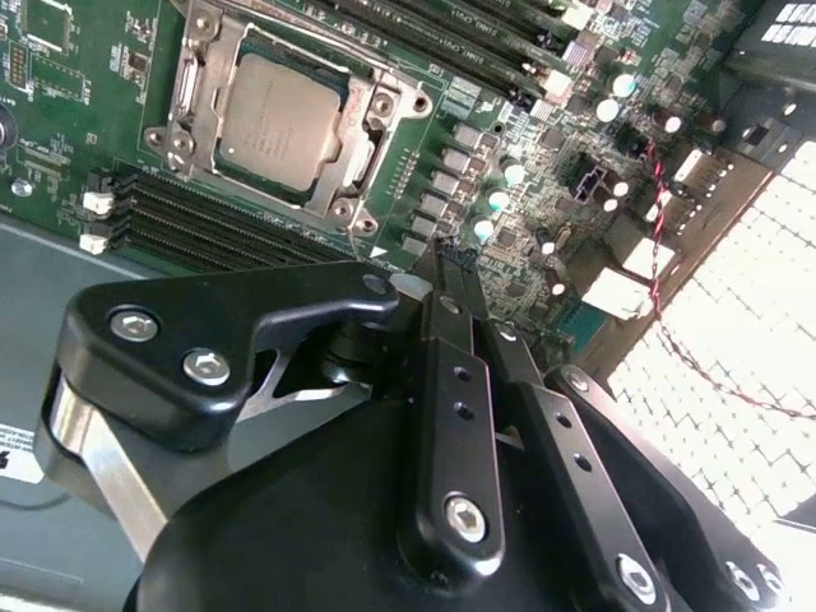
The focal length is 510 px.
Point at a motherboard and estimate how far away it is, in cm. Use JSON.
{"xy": [70, 142], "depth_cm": 20.9}
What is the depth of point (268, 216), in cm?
22.3
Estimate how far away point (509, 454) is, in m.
0.090
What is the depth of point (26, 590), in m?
0.123
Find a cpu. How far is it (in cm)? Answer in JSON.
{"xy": [282, 121], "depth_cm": 19.3}
